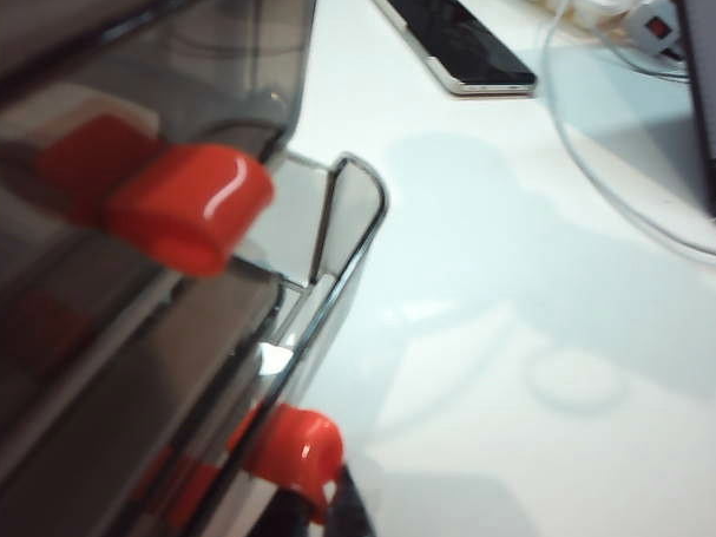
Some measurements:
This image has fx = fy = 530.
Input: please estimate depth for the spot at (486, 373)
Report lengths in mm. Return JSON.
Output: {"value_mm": 216}
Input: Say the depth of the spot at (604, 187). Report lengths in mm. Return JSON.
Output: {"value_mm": 326}
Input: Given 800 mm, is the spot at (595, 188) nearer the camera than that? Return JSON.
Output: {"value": true}
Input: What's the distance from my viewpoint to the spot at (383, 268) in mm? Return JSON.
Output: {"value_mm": 246}
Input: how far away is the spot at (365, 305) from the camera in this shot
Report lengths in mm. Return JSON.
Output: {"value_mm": 229}
